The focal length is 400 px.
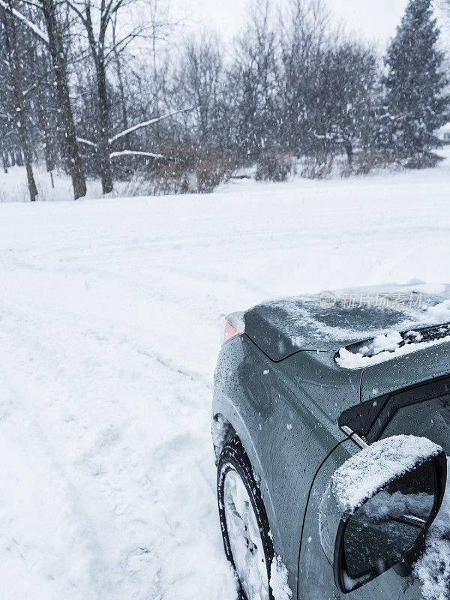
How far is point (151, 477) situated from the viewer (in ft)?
8.98

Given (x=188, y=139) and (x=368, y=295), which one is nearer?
(x=368, y=295)

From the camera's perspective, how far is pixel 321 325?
191 centimetres

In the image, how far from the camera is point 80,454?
2.90 metres

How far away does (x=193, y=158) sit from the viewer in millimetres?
17531

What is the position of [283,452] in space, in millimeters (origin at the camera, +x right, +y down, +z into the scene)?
(217, 569, 1488)

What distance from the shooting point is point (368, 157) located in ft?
68.8

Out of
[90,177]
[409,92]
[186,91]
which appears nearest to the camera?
[90,177]

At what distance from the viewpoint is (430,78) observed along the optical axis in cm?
2636

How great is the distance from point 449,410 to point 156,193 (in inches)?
618

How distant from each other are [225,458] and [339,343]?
2.88ft

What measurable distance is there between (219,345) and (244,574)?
263cm

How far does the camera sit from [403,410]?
122cm

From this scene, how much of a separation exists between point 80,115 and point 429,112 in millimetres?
22051

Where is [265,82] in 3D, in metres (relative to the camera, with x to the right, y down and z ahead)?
(2.93, -15.61, 28.59)

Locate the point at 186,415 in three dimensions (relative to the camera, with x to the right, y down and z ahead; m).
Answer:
(-0.32, 0.96, 3.32)

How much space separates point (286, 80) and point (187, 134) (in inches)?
314

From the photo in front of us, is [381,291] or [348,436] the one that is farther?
[381,291]

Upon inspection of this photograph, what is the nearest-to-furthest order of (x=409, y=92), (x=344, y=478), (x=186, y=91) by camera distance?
1. (x=344, y=478)
2. (x=409, y=92)
3. (x=186, y=91)

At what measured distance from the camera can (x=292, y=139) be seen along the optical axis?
2739 cm

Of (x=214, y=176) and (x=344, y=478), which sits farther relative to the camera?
(x=214, y=176)

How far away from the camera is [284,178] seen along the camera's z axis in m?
19.4

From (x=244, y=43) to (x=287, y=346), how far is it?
33.4m
